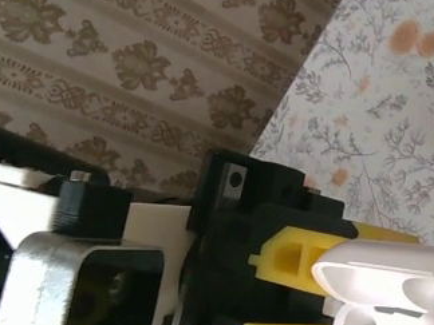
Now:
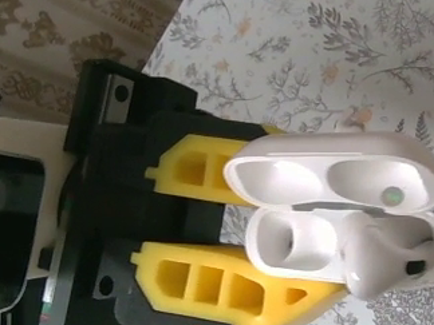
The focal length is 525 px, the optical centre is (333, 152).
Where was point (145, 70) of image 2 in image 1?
[271, 121]
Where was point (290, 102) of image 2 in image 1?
[405, 160]
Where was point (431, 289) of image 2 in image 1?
out of view
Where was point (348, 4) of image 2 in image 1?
out of view
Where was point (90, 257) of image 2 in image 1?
out of view
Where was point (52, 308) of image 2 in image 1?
out of view
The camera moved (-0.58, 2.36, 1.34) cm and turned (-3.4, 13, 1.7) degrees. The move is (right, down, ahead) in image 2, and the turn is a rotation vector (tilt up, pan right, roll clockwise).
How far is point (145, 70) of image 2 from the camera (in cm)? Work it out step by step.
Match in image 1: (271, 121)
Lens distortion: small
With the camera's turn undone = (271, 121) rotated by (3.4, -13, -1.7) degrees = (142, 91)
Disparity in y = 91 - 70 = 21 px
Pixels from centre = 91 - 152 = -61 px
Depth = (focal length * move down - pixels from centre * move ahead) / disparity = (525 * 2.36 - (-61) * 1.34) / 21 = (1239 - (-81.74)) / 21 = 1320.74 / 21 = 62.9 cm
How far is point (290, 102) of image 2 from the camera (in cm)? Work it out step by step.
Match in image 1: (405, 160)
Lens distortion: small
With the camera's turn undone = (405, 160) rotated by (3.4, -13, -1.7) degrees = (285, 128)
Disparity in y = 128 - 102 = 26 px
Pixels from centre = 128 - 152 = -24 px
Depth = (focal length * move down - pixels from centre * move ahead) / disparity = (525 * 2.36 - (-24) * 1.34) / 26 = (1239 - (-32.16)) / 26 = 1271.16 / 26 = 48.9 cm
